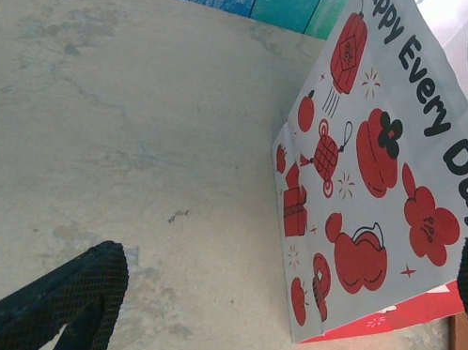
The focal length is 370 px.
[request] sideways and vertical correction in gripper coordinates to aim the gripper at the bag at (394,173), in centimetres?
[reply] right by 6.0, down by 4.8
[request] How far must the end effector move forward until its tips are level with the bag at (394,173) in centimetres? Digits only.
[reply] 11.3
